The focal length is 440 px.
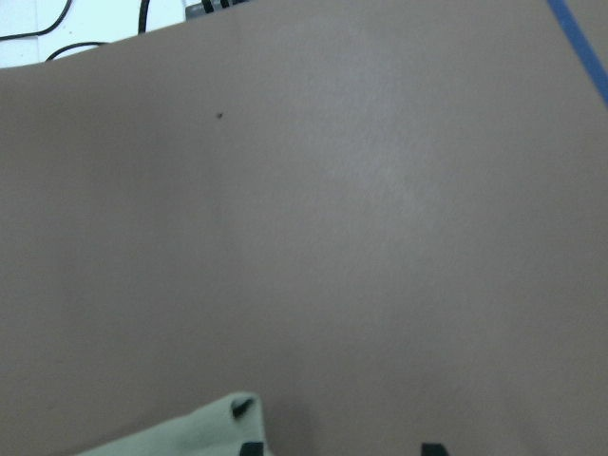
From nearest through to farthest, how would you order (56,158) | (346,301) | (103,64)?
(346,301), (56,158), (103,64)

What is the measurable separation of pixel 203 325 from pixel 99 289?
63 millimetres

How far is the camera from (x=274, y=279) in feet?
0.749

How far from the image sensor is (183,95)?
0.900 feet

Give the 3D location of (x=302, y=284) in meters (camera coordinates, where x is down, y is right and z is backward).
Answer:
(0.030, -0.001, -0.226)

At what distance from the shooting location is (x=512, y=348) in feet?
0.680

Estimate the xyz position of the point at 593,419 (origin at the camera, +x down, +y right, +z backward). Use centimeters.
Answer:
(8.6, 12.8, -19.4)

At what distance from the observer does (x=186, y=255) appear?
238mm

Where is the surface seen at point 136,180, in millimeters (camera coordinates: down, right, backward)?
(-27, -99, -257)

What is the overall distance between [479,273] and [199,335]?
0.144m

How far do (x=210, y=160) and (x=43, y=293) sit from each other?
116 millimetres

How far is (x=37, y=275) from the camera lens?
242 millimetres

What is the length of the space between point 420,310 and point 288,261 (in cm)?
7.1

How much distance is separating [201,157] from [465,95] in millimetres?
158

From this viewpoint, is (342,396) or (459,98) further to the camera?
(459,98)

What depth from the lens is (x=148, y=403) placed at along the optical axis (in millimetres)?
213

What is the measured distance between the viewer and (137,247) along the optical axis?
9.54 inches

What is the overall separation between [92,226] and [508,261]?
226mm

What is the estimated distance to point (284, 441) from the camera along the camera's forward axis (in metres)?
0.198

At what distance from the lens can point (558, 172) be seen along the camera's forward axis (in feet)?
0.769

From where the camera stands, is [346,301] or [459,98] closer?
[346,301]

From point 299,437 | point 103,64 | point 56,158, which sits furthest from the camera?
point 103,64

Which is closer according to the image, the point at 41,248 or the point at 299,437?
the point at 299,437
